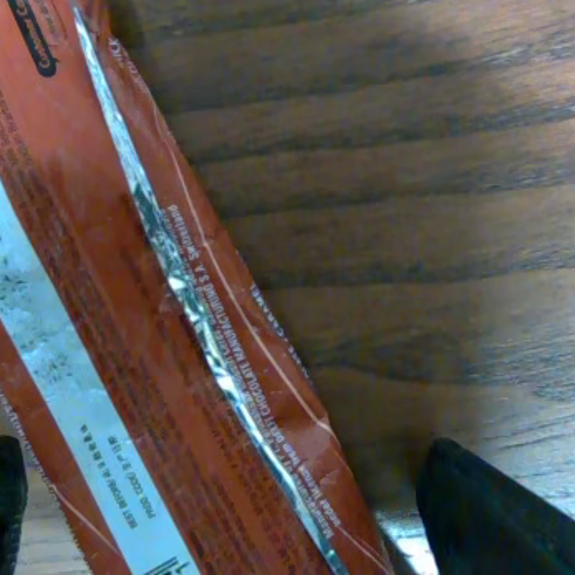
Input: fingertip offset to the red-orange snack bar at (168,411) in gripper frame? Answer in a sentence.
Output: The TCP reaches the red-orange snack bar after a tool-frame translation of 7 millimetres to the left, 17 millimetres up and 6 millimetres back.
